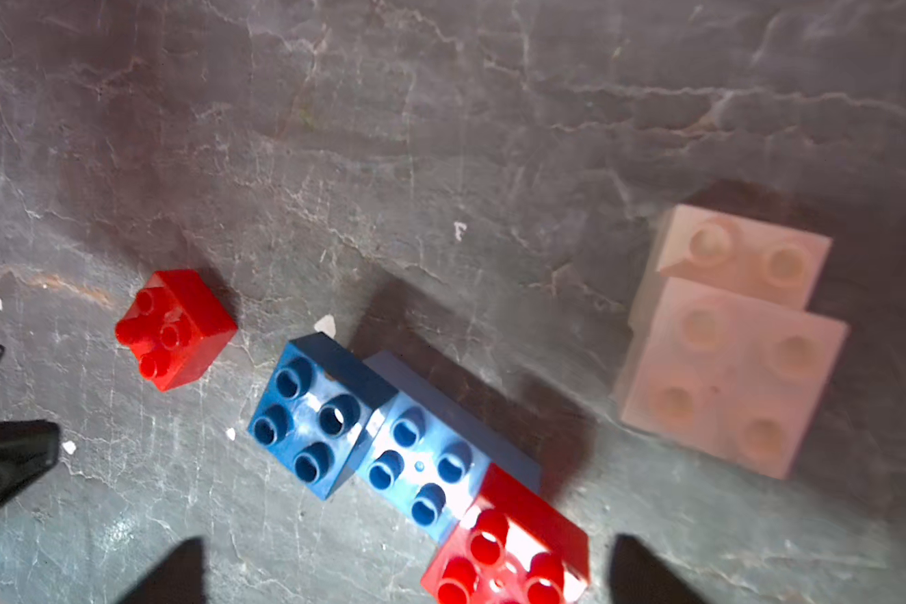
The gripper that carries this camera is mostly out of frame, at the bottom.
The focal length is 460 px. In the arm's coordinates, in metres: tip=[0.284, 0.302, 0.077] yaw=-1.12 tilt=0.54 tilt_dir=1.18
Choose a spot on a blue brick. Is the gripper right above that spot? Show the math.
Blue brick: pixel (429, 459)
Spot straight below the gripper: (458, 483)
Gap right in the image: about -0.010 m
Gap up in the image: about 0.005 m
Image right, in the arm's axes = (cos(yaw), sin(yaw)) = (cos(-1.12), sin(-1.12)) = (0.436, -0.900)
Image up, in the arm's axes = (-sin(yaw), cos(yaw)) = (0.900, 0.436)
Move = gap right * image right + gap up * image up = -0.010 * (0.436, -0.900) + 0.005 * (0.900, 0.436) = (0.000, 0.011) m
Goal = tip + move = (0.284, 0.302) + (0.000, 0.011) = (0.284, 0.313) m
Length of the move = sqrt(0.000^2 + 0.011^2) = 0.011 m
Lined up (within 0.02 m)? 0.011 < 0.02, so yes
